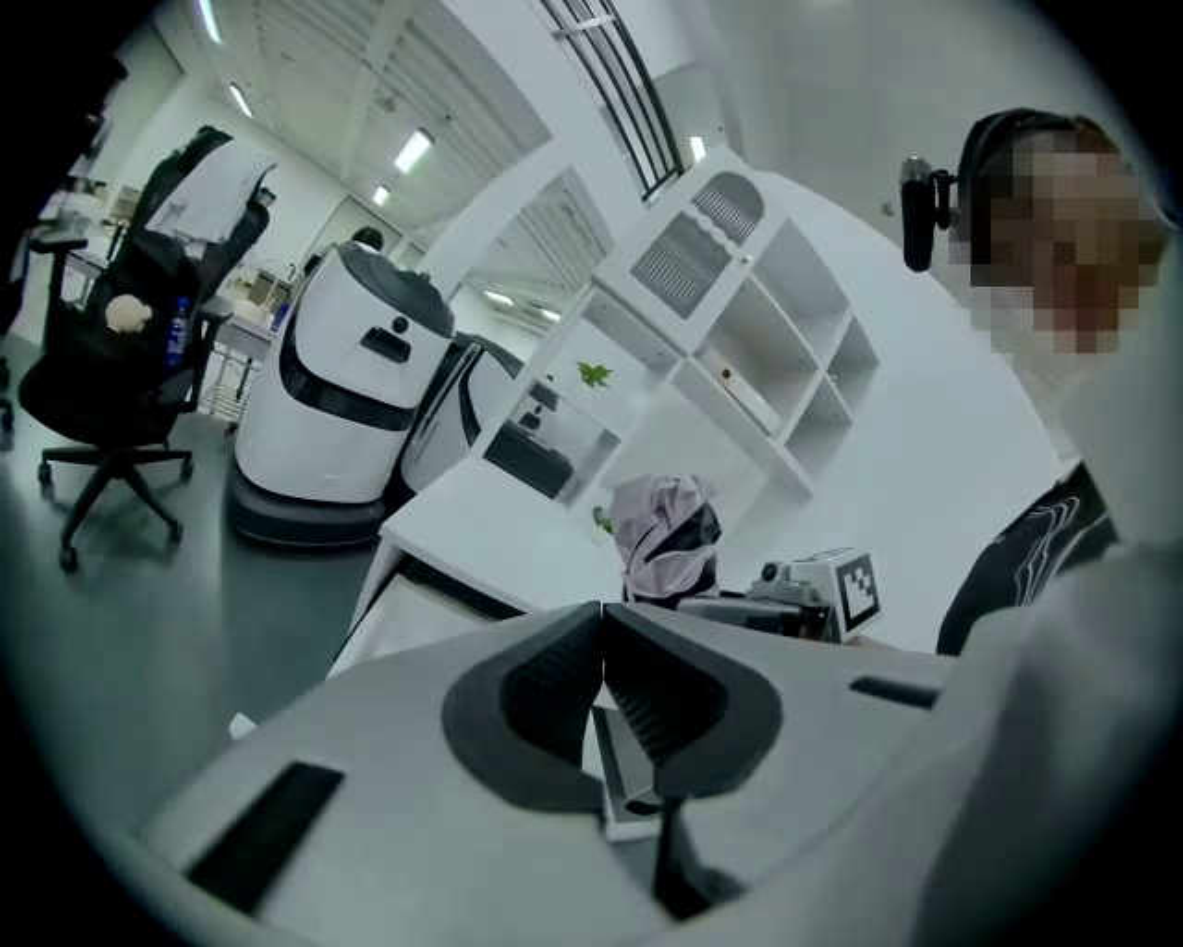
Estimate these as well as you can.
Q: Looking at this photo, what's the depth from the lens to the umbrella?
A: 19.8 centimetres
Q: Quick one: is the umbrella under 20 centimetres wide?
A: yep
